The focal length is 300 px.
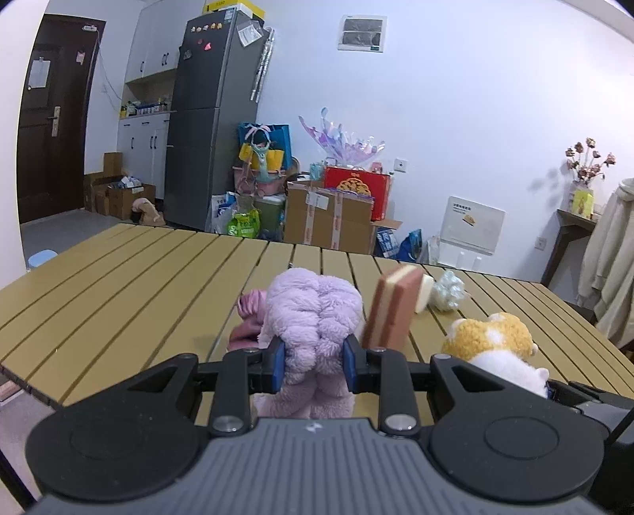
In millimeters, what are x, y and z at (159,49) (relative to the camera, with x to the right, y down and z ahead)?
(-1584, -2184, 2087)

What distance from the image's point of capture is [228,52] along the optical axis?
5.444 ft

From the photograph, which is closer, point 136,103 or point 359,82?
point 359,82

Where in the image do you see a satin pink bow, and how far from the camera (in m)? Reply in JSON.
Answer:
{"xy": [247, 317], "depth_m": 0.265}

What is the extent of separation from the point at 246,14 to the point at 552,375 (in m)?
2.631

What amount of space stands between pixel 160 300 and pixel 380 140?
2009mm

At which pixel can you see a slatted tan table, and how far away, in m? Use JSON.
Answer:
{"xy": [118, 277], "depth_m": 0.405}

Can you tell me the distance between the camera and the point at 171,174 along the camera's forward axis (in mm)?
2106

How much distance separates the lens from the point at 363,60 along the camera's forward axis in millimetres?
1838

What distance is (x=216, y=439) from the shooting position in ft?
0.179

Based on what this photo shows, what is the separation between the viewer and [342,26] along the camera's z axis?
70.44 inches

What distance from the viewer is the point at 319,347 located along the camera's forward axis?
0.134m

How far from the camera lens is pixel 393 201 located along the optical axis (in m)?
2.087

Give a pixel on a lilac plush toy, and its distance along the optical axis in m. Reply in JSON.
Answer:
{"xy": [313, 313], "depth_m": 0.146}

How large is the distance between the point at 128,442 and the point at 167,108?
10.185 feet

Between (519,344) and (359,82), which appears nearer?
(519,344)

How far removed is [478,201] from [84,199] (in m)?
3.752

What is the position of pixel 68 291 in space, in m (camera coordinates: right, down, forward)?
(-0.376, 0.040, 0.332)

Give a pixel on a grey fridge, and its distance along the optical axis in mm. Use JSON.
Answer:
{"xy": [206, 126], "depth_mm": 1871}

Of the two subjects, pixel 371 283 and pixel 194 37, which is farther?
pixel 194 37

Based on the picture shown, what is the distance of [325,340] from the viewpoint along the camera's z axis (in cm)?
13.7
